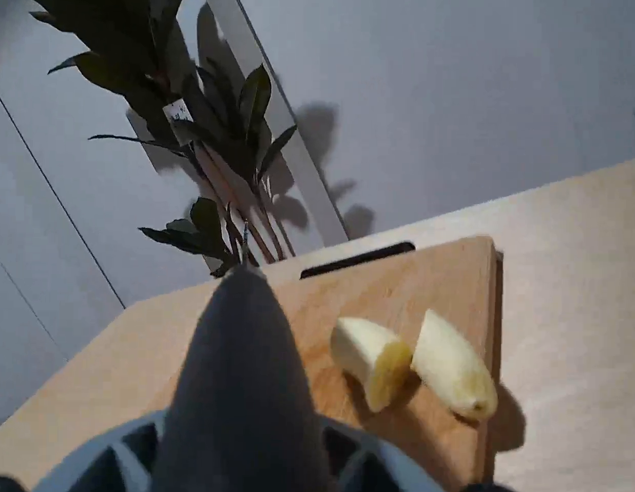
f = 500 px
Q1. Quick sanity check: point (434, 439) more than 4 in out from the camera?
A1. yes

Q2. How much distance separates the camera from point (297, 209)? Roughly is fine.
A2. Somewhere near 167 cm.

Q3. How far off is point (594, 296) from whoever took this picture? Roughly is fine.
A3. I'd say 31 cm.

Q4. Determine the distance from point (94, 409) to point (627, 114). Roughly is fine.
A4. That's roughly 137 cm.

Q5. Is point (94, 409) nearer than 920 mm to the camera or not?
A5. yes

